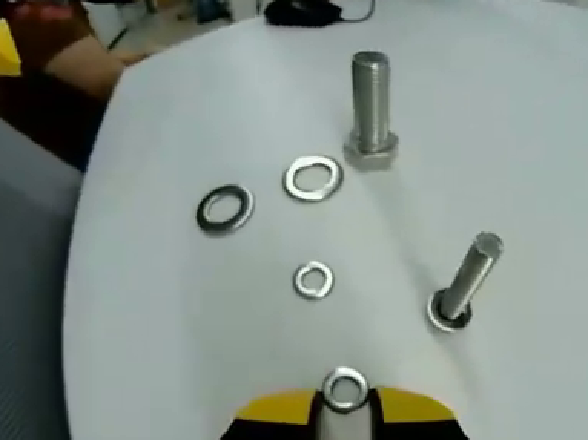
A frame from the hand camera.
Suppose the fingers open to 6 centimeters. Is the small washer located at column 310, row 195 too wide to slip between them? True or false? false
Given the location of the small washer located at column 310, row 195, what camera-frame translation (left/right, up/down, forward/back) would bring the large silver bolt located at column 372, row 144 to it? left 3.5 centimeters, then down 2.9 centimeters, then forward 0.2 centimeters
